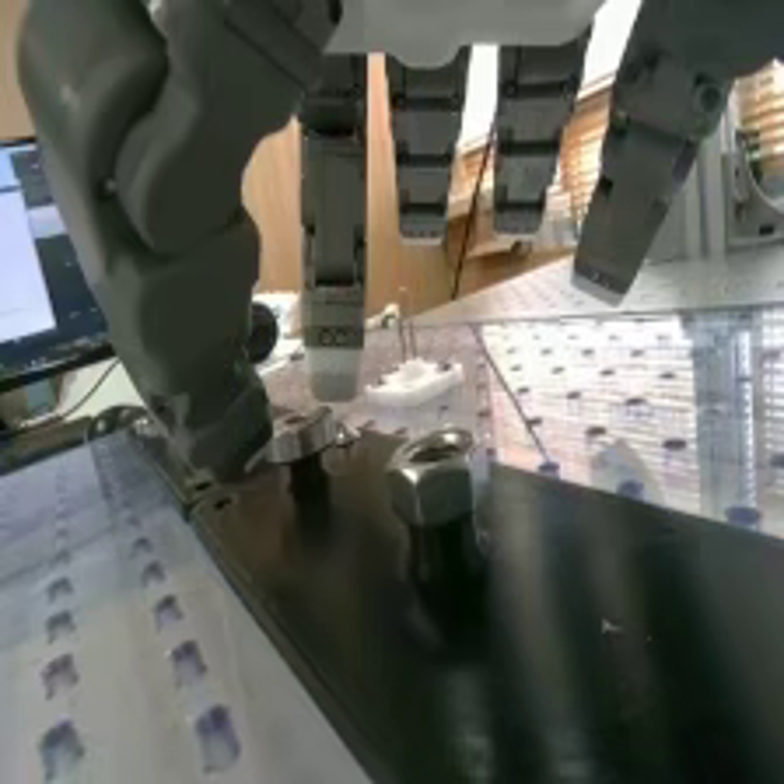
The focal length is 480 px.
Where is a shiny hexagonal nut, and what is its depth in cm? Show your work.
Position in the image: (439, 477)
Edges: (389, 494), (486, 462)
Span in pixels = sqrt((486 - 389)^2 + (494 - 462)^2) = 102 px
True span: about 2.0 cm
Distance = focal length * true span / span in pixels = 480 * 2.0 / 102 = 9.4 cm
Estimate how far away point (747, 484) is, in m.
0.11
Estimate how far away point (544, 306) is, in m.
0.38
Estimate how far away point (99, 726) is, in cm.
9.5
